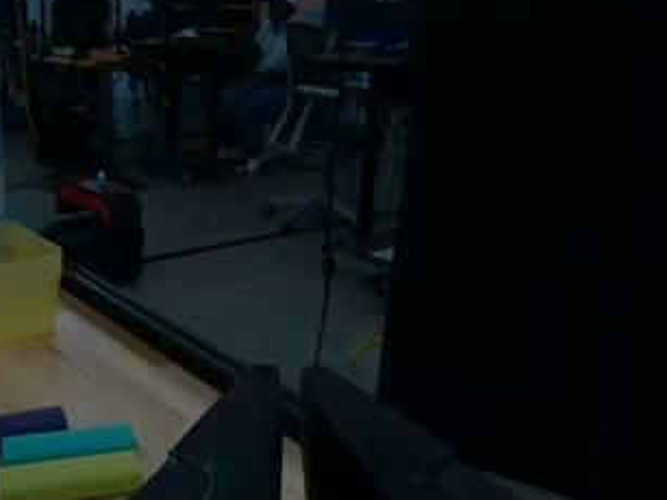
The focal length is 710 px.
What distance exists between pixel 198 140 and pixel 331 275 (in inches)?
75.85

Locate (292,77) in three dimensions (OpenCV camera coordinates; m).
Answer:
(-0.226, -0.895, 3.716)

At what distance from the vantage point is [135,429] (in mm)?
425

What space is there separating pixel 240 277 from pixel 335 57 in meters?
1.045

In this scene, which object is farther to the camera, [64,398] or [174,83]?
[174,83]

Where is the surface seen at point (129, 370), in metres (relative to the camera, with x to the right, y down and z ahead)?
(-0.149, 0.088, 0.497)

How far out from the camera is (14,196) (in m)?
3.548

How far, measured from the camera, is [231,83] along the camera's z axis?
14.601 ft

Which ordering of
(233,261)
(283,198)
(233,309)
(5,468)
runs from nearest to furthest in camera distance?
1. (5,468)
2. (233,309)
3. (233,261)
4. (283,198)

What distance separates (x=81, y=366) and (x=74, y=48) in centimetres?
435.7

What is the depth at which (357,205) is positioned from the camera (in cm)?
352.6

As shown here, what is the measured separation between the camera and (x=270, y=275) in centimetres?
315.9

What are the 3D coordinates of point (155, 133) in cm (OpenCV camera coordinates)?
(-119.1, -77.5, 461.9)

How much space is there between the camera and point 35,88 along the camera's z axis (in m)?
4.248

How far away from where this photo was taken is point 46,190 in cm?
367.5

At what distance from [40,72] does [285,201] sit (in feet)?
5.838

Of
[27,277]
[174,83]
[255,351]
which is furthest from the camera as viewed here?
[174,83]

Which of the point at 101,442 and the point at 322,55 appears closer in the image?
the point at 101,442

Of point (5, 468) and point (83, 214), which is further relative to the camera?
point (83, 214)

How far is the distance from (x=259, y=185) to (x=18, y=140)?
1.563 meters

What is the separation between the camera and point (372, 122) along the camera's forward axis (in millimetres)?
3361

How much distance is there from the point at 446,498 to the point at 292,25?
3742 mm

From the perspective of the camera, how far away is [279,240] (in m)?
3.688
